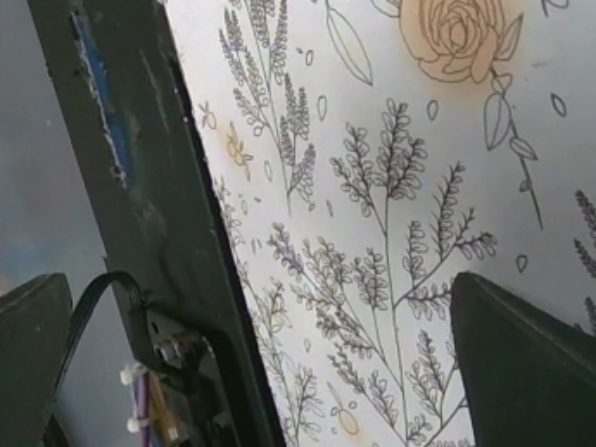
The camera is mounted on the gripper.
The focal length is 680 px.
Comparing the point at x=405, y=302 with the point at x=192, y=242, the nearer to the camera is the point at x=405, y=302.
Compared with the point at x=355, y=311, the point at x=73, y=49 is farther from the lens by 9.4 centimetres.
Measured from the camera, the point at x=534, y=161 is 13.4 centimetres away.
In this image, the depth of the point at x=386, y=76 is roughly 15.6 centimetres.
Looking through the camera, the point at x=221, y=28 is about 19.9 centimetres away.
